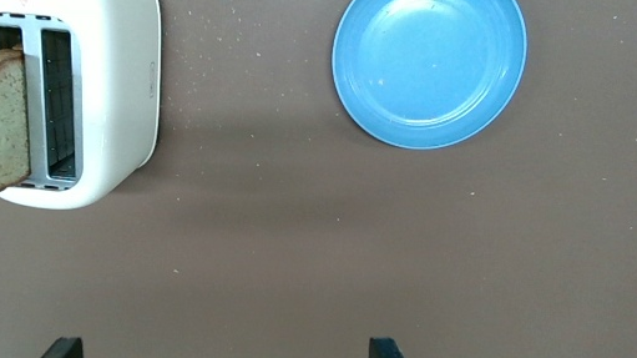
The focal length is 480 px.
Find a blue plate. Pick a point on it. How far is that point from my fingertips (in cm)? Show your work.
Where the fingertips would meet: at (228, 347), depth ≈ 16.4 cm
Blue plate: at (429, 50), depth ≈ 51.7 cm
Ahead = object depth − fingertip depth = 51.7 − 16.4 = 35.3 cm
Right of the fingertips ≈ 19.3 cm
Down from the fingertips ≈ -18.5 cm
Straight-line distance = √(ahead² + right² + down²) = √(35.3² + 19.3² + (-18.5)²) = 44.3 cm
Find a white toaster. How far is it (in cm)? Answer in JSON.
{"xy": [119, 48], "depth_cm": 41.1}
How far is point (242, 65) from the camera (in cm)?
54.3
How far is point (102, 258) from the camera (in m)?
0.630
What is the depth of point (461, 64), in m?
0.518
